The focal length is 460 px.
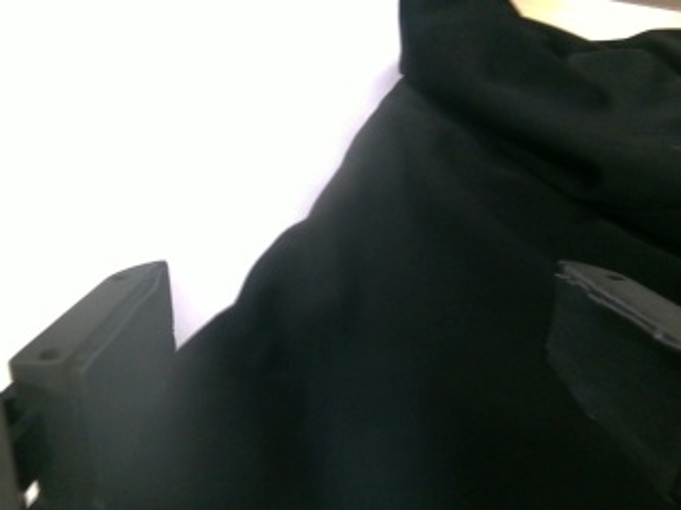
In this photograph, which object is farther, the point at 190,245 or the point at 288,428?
the point at 190,245

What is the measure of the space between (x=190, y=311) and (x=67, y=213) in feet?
0.236

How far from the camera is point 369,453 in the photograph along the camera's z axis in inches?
4.80

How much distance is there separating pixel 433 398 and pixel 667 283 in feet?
0.285

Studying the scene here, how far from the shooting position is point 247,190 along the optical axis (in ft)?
0.598

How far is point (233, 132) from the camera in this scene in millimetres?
204

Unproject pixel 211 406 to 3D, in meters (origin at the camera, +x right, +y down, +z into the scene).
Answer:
(-0.036, 0.042, 0.127)

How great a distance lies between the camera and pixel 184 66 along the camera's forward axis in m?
0.235

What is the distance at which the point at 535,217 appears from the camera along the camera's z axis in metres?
0.167

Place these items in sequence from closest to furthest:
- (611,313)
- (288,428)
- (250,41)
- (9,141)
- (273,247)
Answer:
(611,313) → (288,428) → (273,247) → (9,141) → (250,41)

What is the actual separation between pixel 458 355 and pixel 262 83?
161mm

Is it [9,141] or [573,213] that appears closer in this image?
[573,213]

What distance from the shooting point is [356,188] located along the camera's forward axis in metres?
0.175

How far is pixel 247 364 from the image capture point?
5.28 inches

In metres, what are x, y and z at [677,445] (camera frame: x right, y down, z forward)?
(0.048, 0.027, 0.068)

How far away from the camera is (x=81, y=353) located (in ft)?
0.206

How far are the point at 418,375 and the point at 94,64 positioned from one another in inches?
8.98

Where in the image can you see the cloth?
[507, 264]
